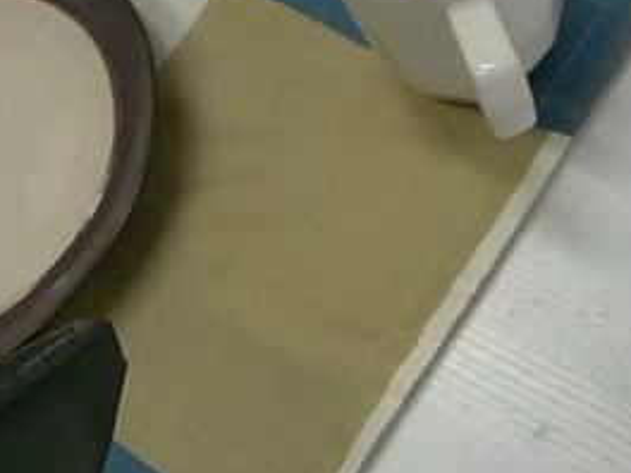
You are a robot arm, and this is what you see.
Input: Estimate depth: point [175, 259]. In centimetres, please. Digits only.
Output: 40.3
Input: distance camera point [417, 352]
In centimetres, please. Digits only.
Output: 35.8
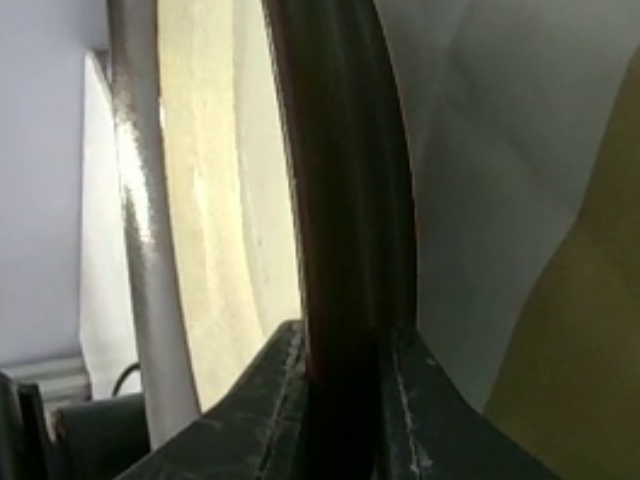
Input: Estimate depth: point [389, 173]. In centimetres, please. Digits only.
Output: 14.3
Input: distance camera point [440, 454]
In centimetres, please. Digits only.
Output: 8.9
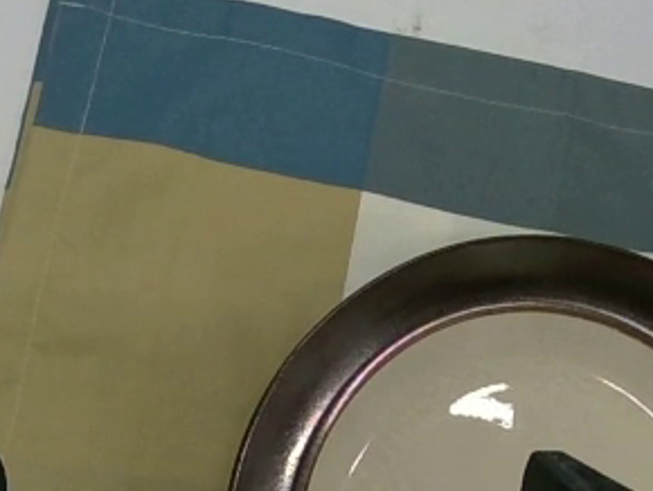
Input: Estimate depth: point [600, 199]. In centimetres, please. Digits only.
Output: 40.3
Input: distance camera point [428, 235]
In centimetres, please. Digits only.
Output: 38.5
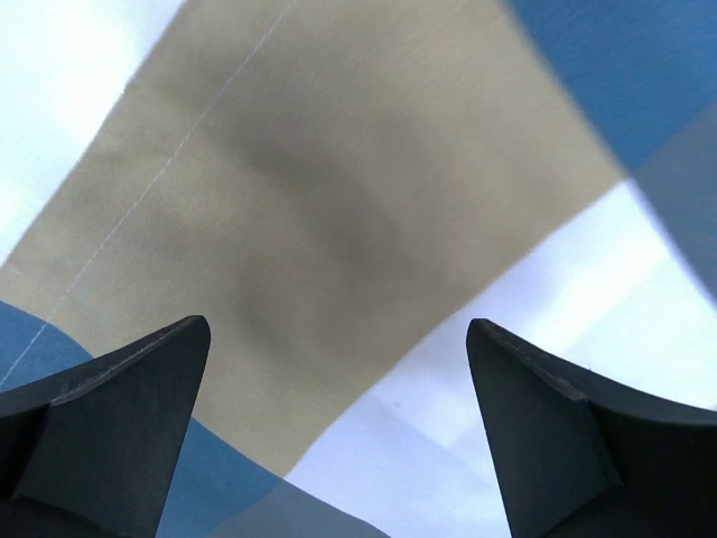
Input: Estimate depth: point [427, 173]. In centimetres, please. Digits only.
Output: 16.0
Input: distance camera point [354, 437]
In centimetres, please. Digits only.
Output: 20.3
